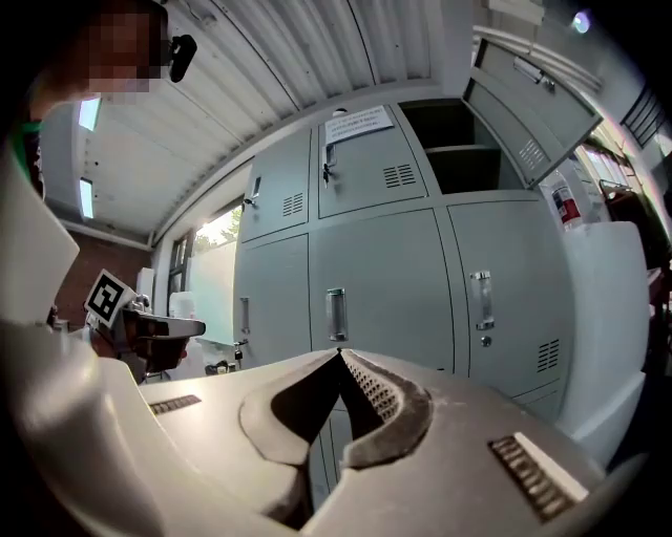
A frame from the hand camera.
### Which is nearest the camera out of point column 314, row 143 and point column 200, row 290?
That's point column 314, row 143.

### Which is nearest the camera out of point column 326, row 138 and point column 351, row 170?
That's point column 351, row 170.

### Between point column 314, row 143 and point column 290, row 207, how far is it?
Close to 25.8 cm.

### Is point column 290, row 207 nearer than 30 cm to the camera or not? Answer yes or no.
No

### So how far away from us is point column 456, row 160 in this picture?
That's 36.5 cm.

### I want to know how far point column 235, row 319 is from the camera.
I'd estimate 43.2 cm.

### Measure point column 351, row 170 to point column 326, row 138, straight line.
19.6 cm

